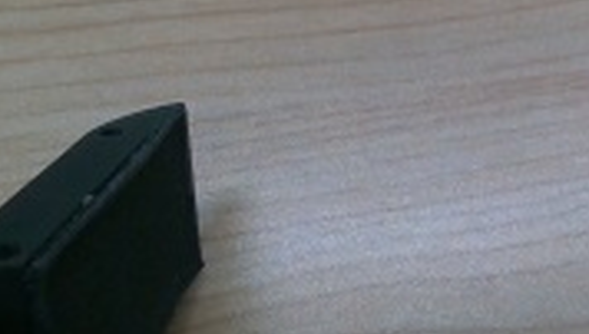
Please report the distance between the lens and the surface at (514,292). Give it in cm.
10
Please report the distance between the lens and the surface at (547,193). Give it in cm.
10
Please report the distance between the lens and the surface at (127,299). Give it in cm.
8
